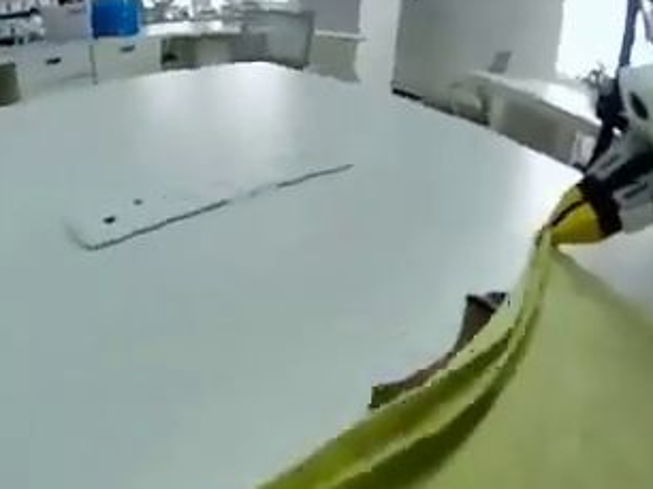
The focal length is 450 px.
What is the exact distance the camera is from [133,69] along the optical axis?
2.136 metres

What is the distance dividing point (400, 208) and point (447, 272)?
0.100 meters

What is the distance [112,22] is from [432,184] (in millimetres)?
2486

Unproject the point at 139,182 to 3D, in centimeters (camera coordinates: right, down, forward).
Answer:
(-16.6, -6.1, 38.4)

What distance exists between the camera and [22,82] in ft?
5.552

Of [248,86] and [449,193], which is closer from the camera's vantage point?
[449,193]

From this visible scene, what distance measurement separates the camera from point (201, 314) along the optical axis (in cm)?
24.2

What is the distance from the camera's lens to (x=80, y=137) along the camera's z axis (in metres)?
0.493

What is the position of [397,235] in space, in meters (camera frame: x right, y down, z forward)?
(0.058, -0.008, 0.362)

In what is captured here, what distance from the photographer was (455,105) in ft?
10.290

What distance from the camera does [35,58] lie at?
1705 millimetres

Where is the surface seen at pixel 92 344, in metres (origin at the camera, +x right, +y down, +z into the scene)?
(-0.120, 0.050, 0.206)

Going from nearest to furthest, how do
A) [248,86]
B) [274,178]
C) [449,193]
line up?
[274,178], [449,193], [248,86]

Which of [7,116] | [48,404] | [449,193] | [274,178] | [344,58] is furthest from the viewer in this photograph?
[344,58]

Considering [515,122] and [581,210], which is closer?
[581,210]

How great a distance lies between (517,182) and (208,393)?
51.0 centimetres

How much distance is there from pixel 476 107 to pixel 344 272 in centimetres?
312.2

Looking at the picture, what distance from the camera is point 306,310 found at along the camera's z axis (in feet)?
0.854

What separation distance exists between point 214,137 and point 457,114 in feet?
9.764

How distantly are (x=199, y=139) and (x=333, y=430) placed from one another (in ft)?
1.334

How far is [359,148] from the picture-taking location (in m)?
0.548

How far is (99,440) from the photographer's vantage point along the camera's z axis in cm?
15.8

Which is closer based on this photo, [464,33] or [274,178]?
[274,178]
